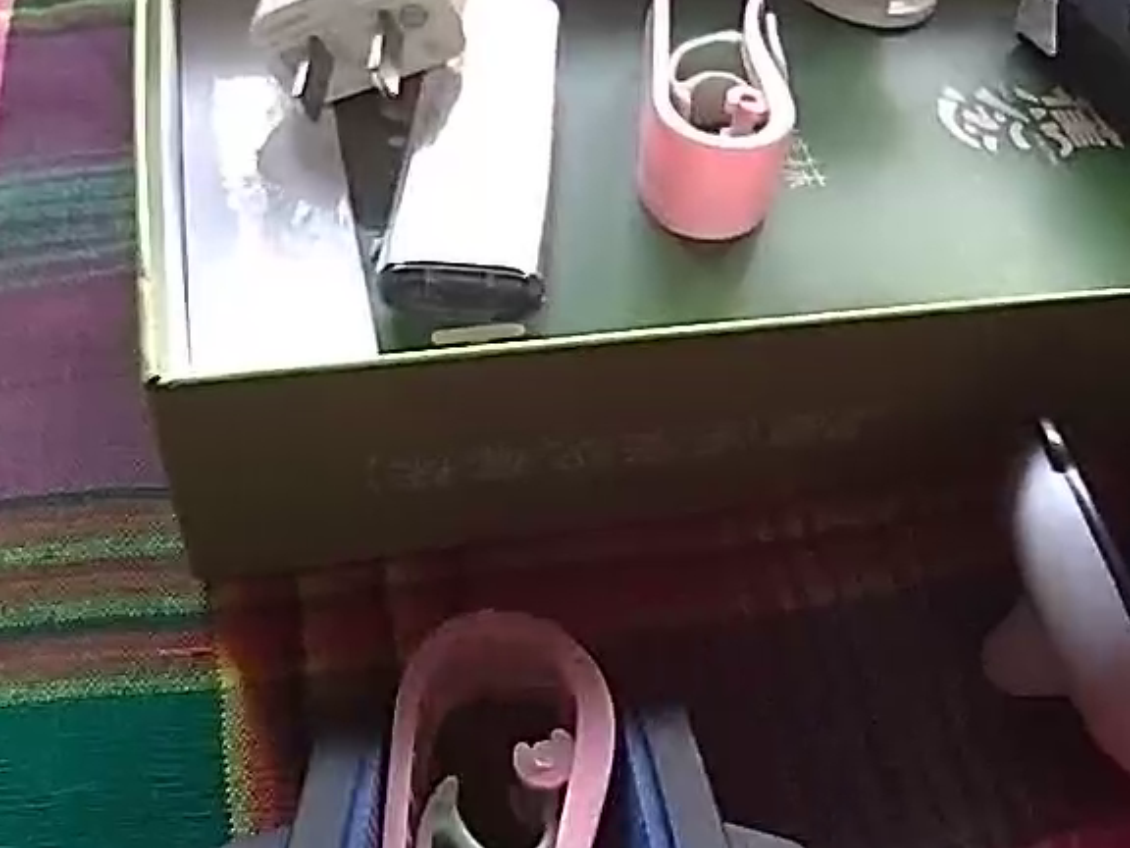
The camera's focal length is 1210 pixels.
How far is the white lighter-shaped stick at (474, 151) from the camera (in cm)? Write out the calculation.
Real size: about 2.1 cm
Edge pixels: (410, 147), (553, 158)
Size in the image = sqrt((553 - 410)^2 + (158 - 147)^2) = 143 px
Distance = focal length * real size / size in the image = 1210 * 2.1 / 143 = 17.8 cm
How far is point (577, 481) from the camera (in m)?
0.14
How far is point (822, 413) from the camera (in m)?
0.14
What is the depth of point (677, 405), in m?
0.13
